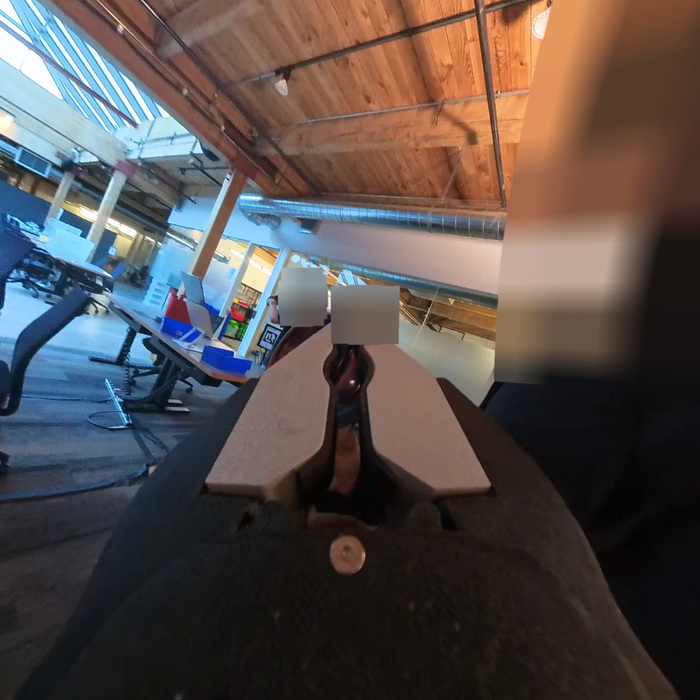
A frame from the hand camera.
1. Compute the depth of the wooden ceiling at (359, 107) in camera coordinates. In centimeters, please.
288.2 centimeters
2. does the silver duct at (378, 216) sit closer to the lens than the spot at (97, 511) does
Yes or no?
No
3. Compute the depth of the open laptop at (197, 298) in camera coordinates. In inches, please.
85.2 inches
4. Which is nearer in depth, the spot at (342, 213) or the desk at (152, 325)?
The desk at (152, 325)
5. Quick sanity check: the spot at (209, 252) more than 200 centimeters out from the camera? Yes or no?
Yes
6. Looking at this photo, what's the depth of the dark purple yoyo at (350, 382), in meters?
0.139 meters
